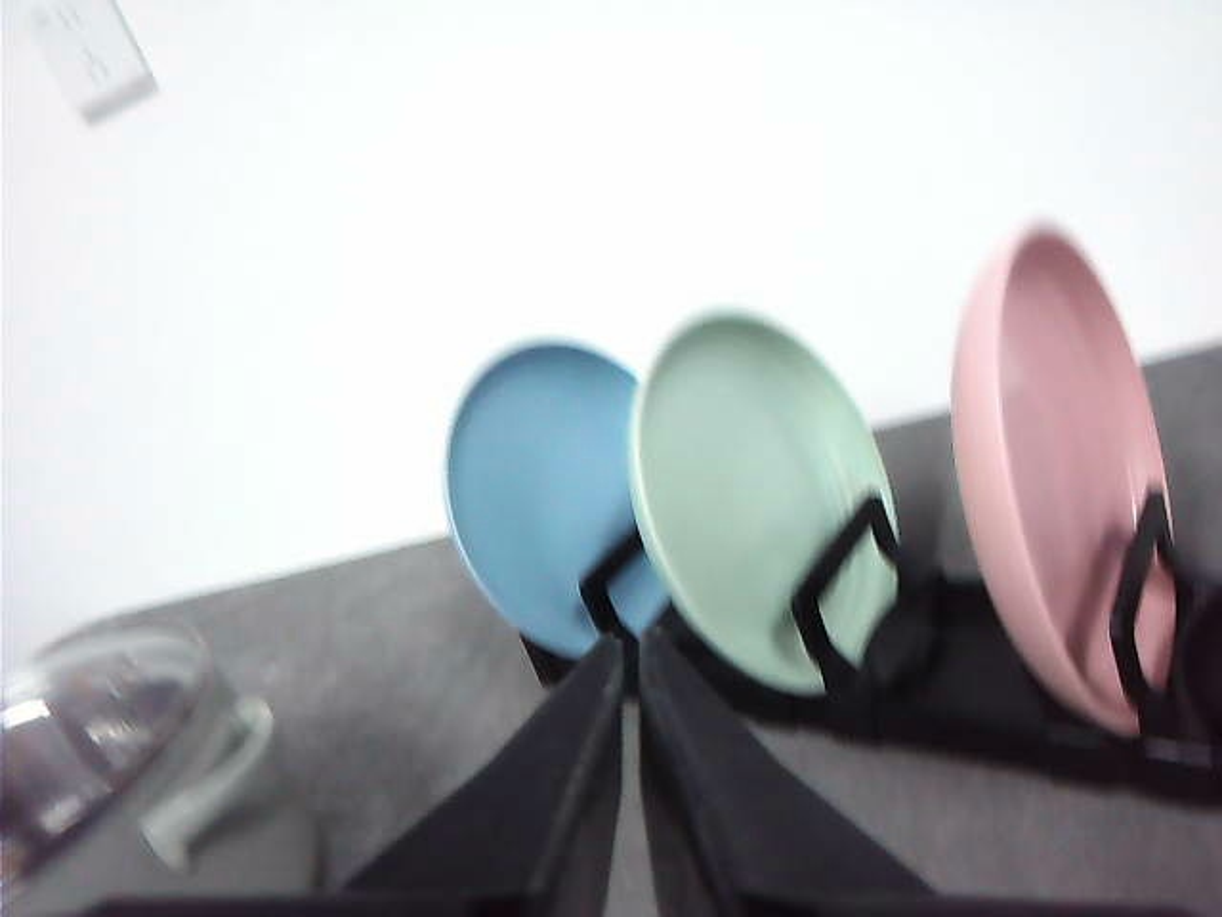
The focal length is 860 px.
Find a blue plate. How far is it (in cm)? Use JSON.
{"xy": [537, 467], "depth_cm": 55.5}
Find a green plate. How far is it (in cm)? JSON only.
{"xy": [757, 459], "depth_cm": 48.6}
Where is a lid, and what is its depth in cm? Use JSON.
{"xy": [100, 702], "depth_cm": 47.0}
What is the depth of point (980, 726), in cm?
37.3
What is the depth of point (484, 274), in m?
0.769
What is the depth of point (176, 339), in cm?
86.5
